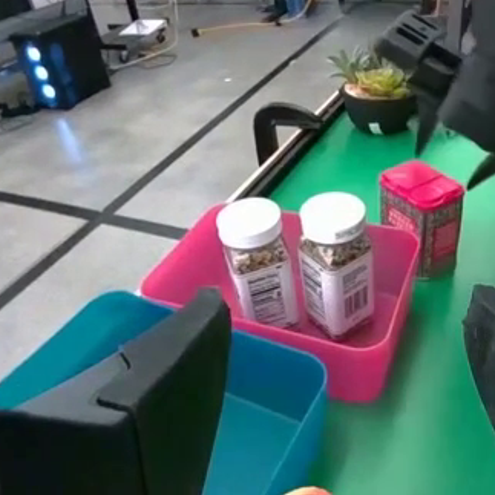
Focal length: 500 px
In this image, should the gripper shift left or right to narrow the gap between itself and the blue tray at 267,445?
left
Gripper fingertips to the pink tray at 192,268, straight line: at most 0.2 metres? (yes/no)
no
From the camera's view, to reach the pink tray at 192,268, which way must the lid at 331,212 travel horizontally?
left
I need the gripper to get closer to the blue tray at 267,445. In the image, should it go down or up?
down
